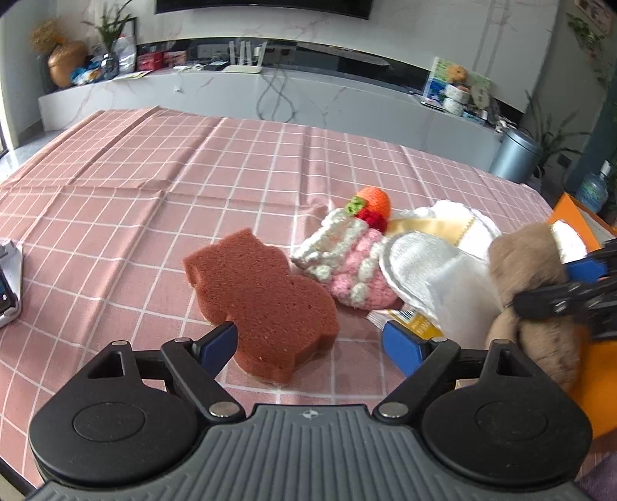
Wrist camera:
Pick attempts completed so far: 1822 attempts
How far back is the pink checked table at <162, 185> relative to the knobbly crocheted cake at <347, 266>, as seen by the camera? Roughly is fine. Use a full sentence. The pink checked table at <162, 185> is more remote from the camera than the knobbly crocheted cake at <347, 266> by 86 mm.
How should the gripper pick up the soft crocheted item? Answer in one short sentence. Close the fingers gently around its body and avoid pulling on the yarn or the decoration on top.
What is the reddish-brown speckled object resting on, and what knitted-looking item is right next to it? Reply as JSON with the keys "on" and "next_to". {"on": "pink checked tablecloth", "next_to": "pink and white crocheted item"}
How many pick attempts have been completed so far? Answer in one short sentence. 1822 pick attempts have been completed so far.
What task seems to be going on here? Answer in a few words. Picking up objects from a table
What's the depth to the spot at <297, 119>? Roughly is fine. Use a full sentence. The spot at <297, 119> appears at a camera distance of 1409 mm.
